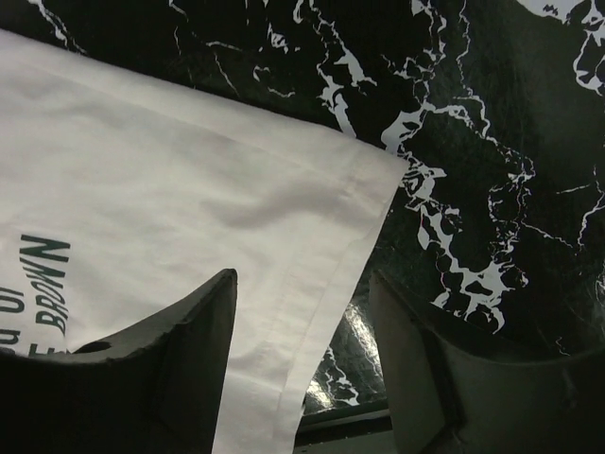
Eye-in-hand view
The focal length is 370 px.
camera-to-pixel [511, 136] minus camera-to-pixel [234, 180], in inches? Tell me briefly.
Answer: Just about -1.2 in.
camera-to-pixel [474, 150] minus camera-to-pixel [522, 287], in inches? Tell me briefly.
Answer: Just about -1.6 in.
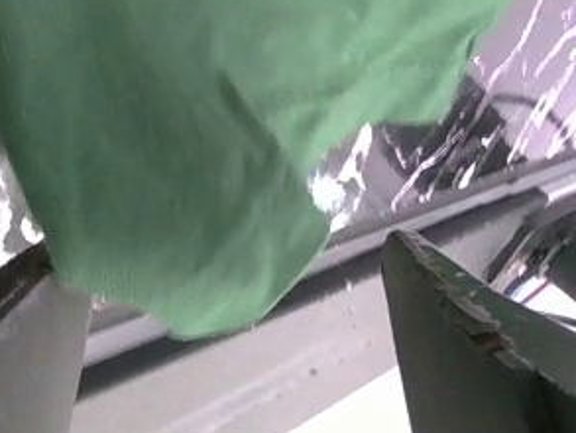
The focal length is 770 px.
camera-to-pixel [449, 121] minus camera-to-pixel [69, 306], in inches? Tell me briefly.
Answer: Just about 6.4 in.
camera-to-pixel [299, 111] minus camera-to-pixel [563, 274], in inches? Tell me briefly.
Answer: Just about -14.2 in.
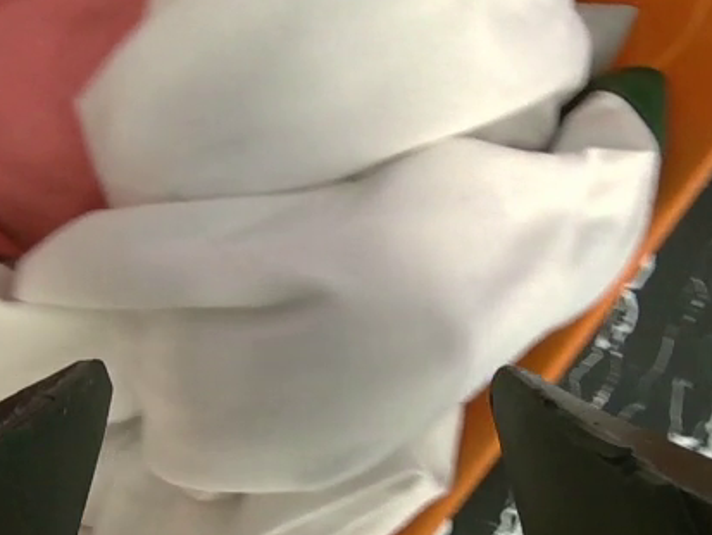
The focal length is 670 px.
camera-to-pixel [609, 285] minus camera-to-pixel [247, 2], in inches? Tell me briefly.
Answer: Just about 1.4 in.
